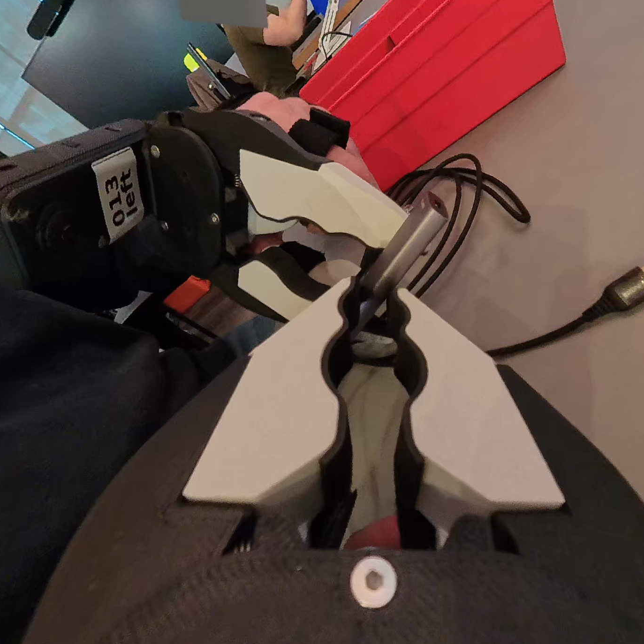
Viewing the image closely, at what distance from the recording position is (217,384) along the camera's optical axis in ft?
0.297

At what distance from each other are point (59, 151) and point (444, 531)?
0.663ft

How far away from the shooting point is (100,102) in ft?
11.392

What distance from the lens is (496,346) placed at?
205mm

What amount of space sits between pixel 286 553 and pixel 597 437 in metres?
0.153

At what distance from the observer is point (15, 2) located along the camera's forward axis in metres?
4.085

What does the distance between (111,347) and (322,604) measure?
40.4cm

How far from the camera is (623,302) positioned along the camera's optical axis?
0.156m

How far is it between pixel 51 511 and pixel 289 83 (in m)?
2.272

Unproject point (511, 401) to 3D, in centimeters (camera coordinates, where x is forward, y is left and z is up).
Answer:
(7.8, -4.2, -1.7)

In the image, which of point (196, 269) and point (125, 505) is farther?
point (196, 269)

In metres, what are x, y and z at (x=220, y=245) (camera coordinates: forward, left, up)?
(0.206, 0.051, 0.040)

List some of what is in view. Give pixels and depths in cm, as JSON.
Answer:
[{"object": "red bin", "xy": [448, 43], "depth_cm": 29.4}]

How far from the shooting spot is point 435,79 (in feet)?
1.034

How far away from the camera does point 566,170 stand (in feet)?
0.770

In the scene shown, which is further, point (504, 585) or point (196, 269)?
point (196, 269)

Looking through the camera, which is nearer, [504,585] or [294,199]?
[504,585]

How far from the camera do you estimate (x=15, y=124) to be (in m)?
4.778
